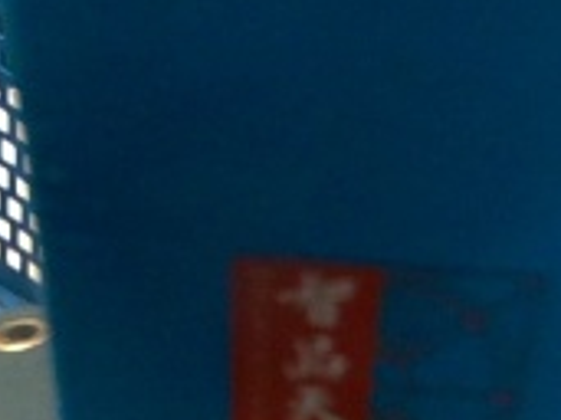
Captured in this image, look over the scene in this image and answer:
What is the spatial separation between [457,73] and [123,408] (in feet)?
0.11

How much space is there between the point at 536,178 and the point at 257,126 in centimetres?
1.8

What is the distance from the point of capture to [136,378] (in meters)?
0.05

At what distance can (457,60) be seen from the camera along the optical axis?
4.1 centimetres

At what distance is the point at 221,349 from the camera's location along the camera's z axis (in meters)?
0.05

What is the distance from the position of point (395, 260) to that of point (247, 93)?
0.01 metres

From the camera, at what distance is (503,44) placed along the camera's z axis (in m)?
0.04

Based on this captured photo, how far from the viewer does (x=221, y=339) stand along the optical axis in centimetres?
5.1

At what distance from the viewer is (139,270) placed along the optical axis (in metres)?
0.05

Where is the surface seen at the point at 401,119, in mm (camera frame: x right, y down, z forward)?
(7, -6, 44)

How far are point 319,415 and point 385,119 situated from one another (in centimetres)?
2.3

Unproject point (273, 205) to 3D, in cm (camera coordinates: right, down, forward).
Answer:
(0.0, 0.0, 4.6)

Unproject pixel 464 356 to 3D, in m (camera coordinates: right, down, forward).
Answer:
(0.013, 0.010, 0.051)

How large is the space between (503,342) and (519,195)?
0.036 feet

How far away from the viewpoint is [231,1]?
0.139 feet

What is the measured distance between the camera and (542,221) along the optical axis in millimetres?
46

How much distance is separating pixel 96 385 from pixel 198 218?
1.6cm

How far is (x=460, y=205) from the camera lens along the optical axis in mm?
47
